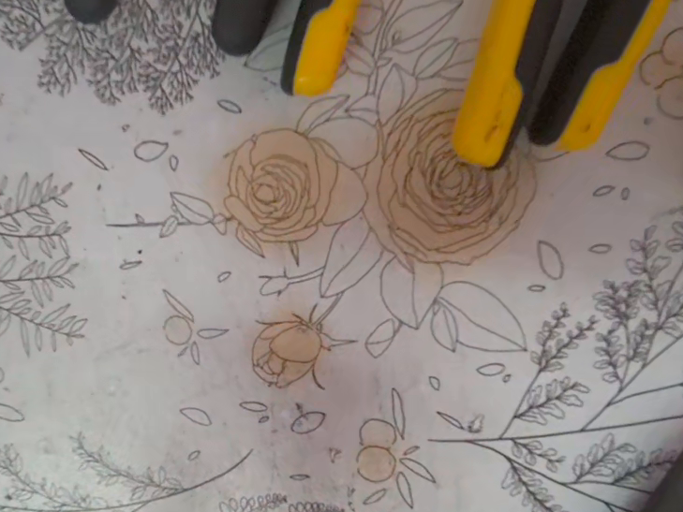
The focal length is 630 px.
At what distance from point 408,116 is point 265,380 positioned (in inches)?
2.83

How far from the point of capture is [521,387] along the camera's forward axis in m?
0.175

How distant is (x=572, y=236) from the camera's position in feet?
0.560

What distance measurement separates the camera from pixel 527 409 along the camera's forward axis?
176 millimetres

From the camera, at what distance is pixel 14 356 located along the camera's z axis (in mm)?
163

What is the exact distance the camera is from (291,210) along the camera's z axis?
0.164 m

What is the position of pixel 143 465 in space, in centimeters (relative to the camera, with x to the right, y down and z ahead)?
(-5.7, 5.6, 17.0)

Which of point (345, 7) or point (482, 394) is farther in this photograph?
point (482, 394)

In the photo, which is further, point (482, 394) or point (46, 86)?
point (482, 394)

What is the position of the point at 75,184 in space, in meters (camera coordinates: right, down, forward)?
(-0.070, -0.018, 0.158)

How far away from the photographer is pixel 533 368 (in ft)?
0.573

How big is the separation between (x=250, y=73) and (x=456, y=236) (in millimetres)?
63

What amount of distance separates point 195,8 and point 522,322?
0.358 ft

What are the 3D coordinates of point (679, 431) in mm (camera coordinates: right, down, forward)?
(85, 44, 180)

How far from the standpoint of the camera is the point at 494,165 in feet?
0.503

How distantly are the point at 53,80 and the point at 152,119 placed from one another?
0.088ft

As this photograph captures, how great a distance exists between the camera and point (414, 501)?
0.583 feet

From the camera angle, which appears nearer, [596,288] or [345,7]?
[345,7]

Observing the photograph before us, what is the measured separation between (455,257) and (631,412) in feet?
0.197

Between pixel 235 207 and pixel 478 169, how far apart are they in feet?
0.195

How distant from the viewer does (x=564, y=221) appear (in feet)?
0.558
